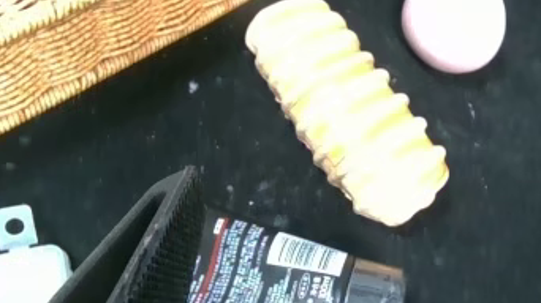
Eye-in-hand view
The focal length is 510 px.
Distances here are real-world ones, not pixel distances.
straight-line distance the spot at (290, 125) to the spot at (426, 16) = 10.9 cm
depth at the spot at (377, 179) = 26.5 cm
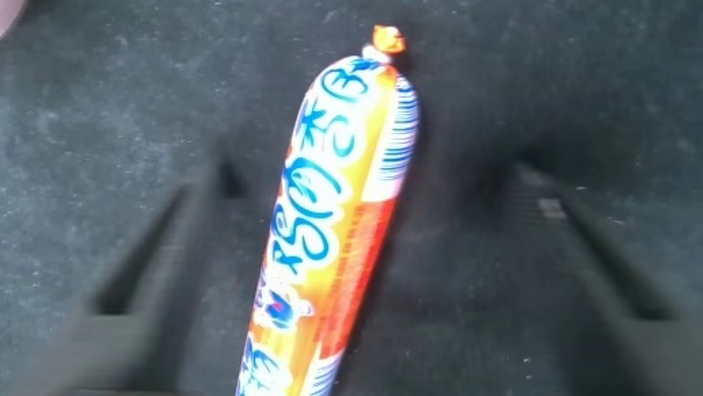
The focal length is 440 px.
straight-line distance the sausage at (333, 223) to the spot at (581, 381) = 6.3 cm
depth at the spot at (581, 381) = 9.4 cm
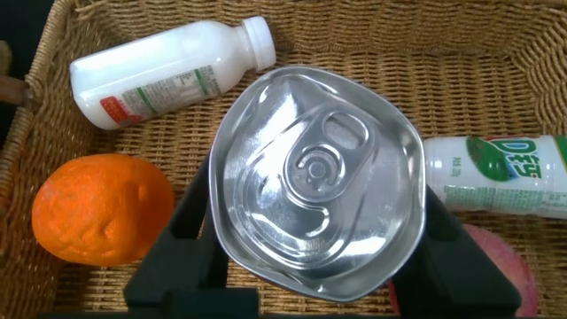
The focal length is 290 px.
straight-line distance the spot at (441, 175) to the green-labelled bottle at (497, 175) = 3.0 cm
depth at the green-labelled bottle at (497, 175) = 17.4 cm
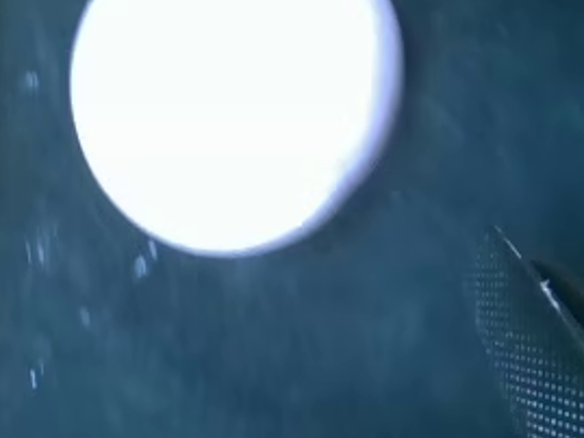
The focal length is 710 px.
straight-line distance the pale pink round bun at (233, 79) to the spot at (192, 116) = 1.1 cm
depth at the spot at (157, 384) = 20.0 cm
